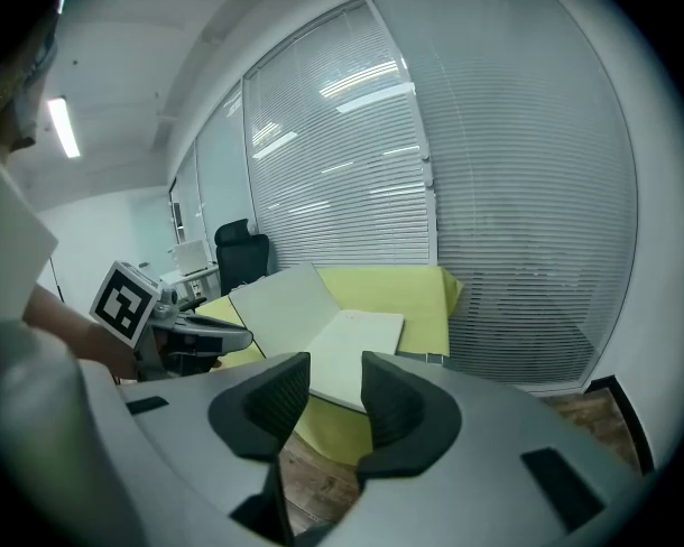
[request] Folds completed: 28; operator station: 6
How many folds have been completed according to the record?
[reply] 28 folds
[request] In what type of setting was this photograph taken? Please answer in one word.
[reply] Office
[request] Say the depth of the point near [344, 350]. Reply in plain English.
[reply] The camera is 25.4 cm from the point near [344, 350].
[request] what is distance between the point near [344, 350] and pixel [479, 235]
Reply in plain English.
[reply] Best guess: 63.9 cm.
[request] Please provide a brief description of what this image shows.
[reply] A gripper with black jaws is positioned before an open, pale folding object on a yellow-green covered surface, with a person holding a marker-bearing device at the left and glass partitions with blinds behind.
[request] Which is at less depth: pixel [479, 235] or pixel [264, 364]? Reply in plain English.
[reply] Closer: pixel [264, 364]
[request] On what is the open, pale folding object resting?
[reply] It is resting on a surface covered with yellow-green material.
